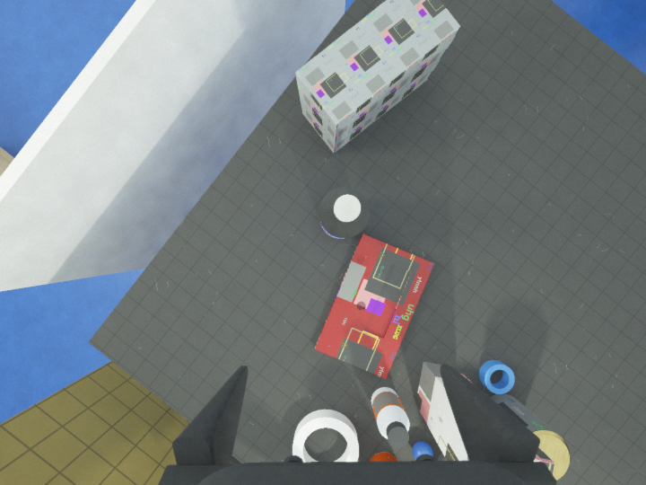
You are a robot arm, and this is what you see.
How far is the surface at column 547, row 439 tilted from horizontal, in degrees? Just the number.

2

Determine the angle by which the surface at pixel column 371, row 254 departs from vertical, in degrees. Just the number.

90

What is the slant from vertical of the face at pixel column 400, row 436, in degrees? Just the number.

90

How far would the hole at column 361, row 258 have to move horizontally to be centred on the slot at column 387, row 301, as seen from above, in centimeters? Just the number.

8.5

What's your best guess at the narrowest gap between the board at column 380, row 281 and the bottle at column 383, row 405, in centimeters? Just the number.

1.8

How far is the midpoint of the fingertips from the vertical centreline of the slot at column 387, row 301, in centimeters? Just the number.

10.9

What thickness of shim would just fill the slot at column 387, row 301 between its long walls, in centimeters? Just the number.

3.6

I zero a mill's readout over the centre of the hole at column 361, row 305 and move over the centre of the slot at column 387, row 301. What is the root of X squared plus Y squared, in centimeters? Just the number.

4.5

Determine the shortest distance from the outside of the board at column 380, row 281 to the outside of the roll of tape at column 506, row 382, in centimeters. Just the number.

14.6

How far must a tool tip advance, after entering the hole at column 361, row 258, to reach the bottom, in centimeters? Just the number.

0.4

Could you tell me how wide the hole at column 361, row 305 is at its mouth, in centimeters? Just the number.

1.5

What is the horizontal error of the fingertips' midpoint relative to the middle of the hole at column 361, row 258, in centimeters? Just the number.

5.7

